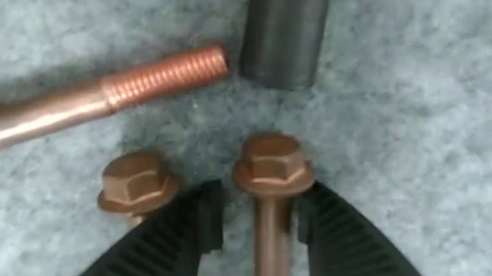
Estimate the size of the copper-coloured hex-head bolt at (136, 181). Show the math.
Actual span ≈ 1.8 cm
Edges: (103, 176), (178, 189)
Span in the image = sqrt((178 - 103)^2 + (189 - 176)^2) = 76 px
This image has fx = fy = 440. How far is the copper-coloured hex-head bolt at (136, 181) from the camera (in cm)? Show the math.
Distance = focal length * actual span / span in the image = 440 * 1.8 / 76 = 10.4 cm
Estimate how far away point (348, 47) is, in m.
0.11
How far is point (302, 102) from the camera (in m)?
0.12
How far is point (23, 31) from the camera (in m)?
0.11
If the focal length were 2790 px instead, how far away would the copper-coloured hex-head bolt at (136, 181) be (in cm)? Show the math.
Distance = focal length * actual span / span in the image = 2790 * 1.8 / 76 = 66.1 cm
